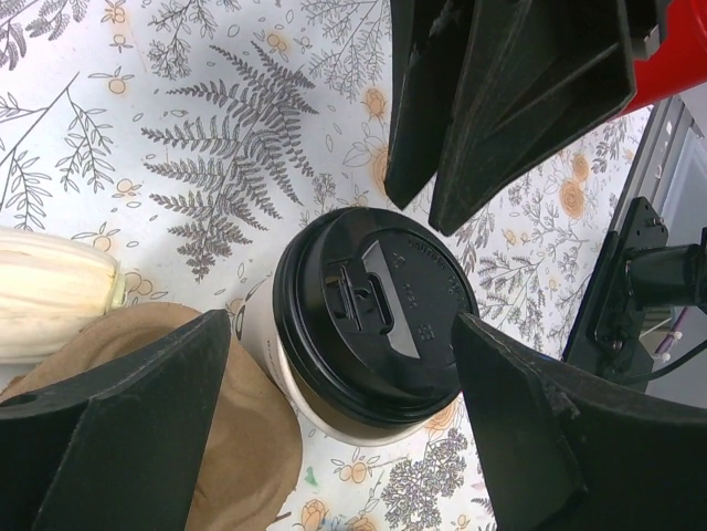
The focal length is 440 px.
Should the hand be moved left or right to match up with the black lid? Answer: Right.
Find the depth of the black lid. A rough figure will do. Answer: 16 cm.
